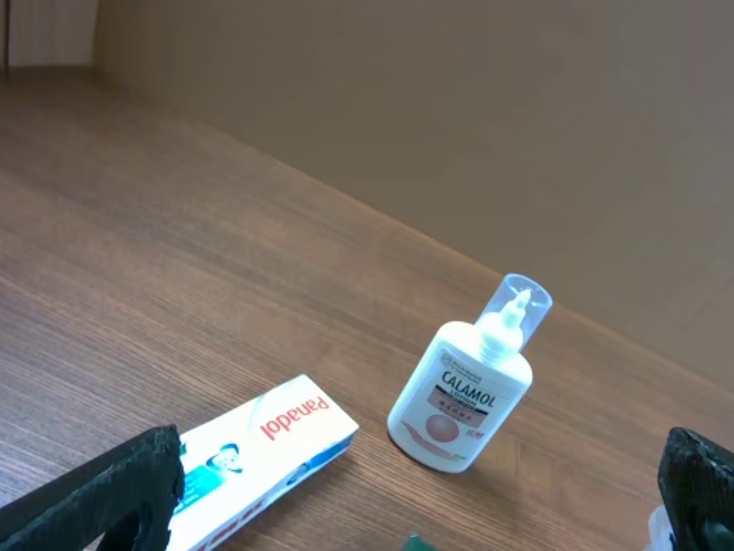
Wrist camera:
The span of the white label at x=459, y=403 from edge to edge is 5.2 cm.
